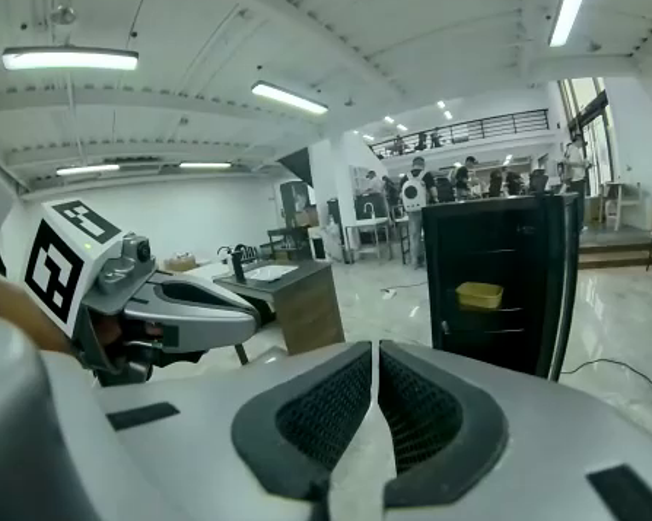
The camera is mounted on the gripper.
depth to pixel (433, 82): 246.7 centimeters.
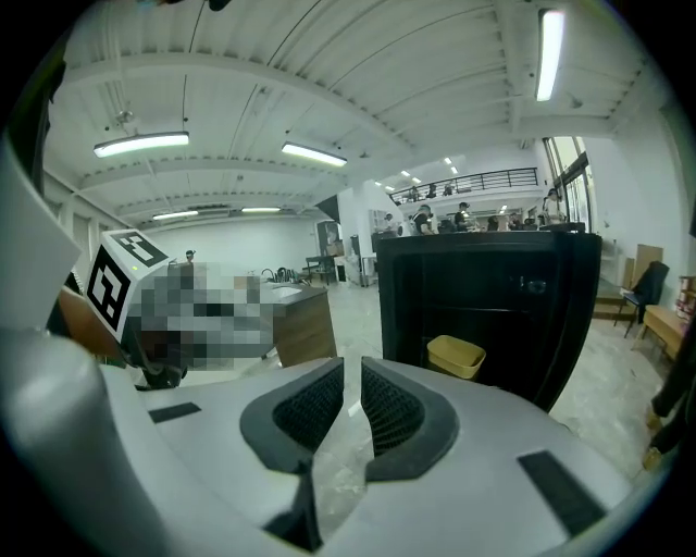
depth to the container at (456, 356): 42.7 centimeters.
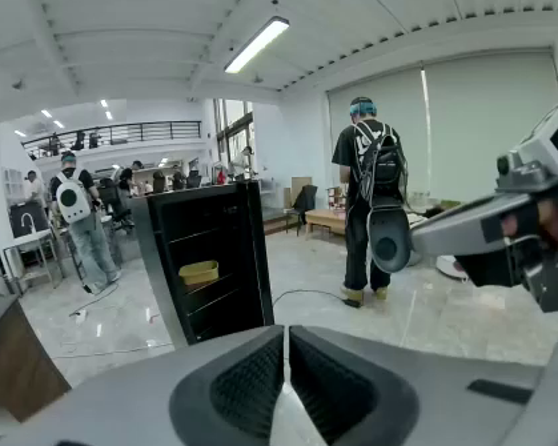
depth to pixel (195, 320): 72.2 centimeters.
